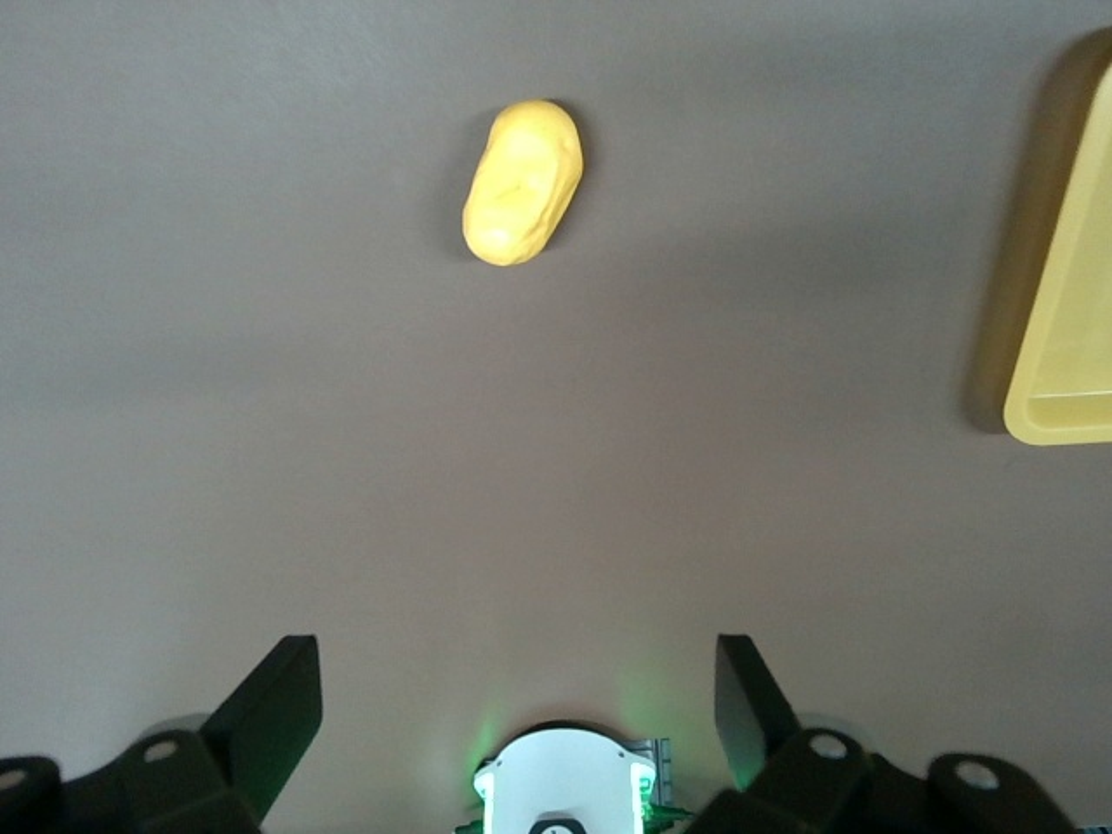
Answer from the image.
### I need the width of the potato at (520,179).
The potato at (520,179) is approximately 5.6 cm in width.

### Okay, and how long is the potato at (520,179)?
The longest visible dimension of the potato at (520,179) is 9.3 cm.

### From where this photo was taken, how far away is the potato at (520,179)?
The potato at (520,179) has a depth from the camera of 37.1 cm.

